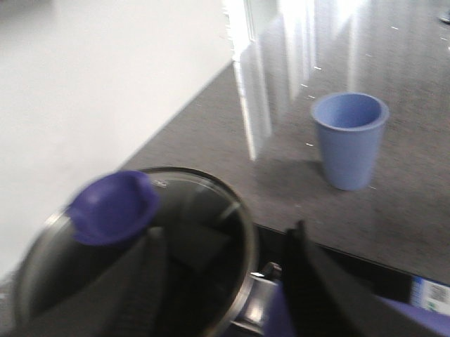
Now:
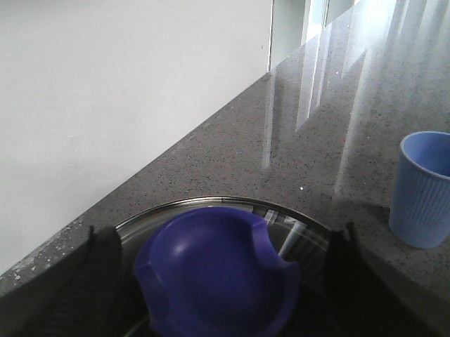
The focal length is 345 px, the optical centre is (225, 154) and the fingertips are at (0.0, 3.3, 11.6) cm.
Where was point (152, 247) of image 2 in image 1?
[80, 197]
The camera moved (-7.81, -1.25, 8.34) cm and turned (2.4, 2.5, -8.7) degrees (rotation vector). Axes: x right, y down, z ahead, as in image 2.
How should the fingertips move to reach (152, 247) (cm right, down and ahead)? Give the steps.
Match in image 1: (80, 197)
Lens distortion: small
Without the rotation = (80, 197) rotated by (-2.4, -2.5, 8.7) degrees = (55, 189)
Shift in x = 55 - 152 = -97 px
Pixels from centre = 55 - 225 = -170 px
Depth = (focal length × move right - pixels from centre × move ahead) / shift = (345 × (-7.81) - (-170) × 8.34) / (-97) = (-2694.45 - (-1417.8)) / (-97) = -1276.65 / (-97) = 13.2 cm
Right of the camera = (x - centre x) × depth / focal length = (152 - 225) × 13.2 / 345 = -2.8 cm
Down from the camera = (y - centre y) × depth / focal length = (247 - 154) × 13.2 / 345 = 3.6 cm
Offset = (right, down, depth) - fingertips = (-2.8, 3.6, 13.2) - (0.0, 3.3, 11.6) = (-2.8, 0.3, 1.6) cm
Between the fingers? maybe
